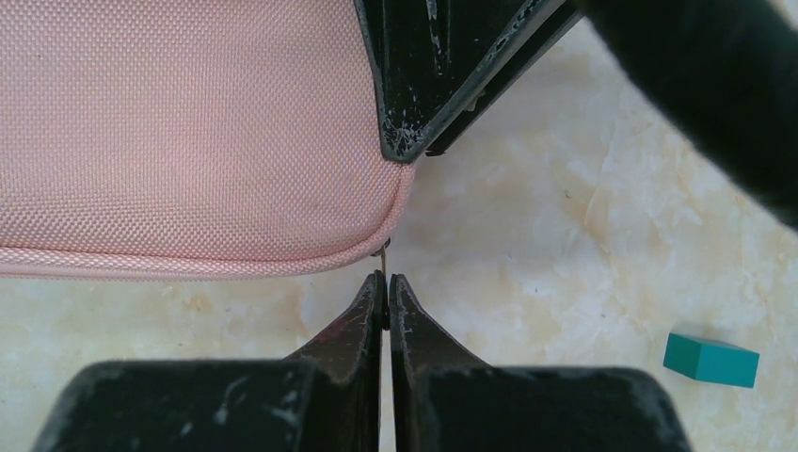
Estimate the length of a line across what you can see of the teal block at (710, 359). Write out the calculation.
Actual size ≈ 2.7 cm
Edge pixels: (707, 382), (714, 341)
Size in pixels = √((714 - 707)² + (382 - 341)²) = 42 px
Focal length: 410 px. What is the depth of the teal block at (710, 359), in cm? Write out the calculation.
Depth = focal length × actual size / size in pixels = 410 × 2.7 / 42 = 26.4 cm
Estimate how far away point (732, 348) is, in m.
0.268
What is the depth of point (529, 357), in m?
0.264
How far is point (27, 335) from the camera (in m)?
0.204
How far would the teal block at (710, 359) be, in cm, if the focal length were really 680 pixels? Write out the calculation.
Depth = focal length × actual size / size in pixels = 680 × 2.7 / 42 = 43.7 cm
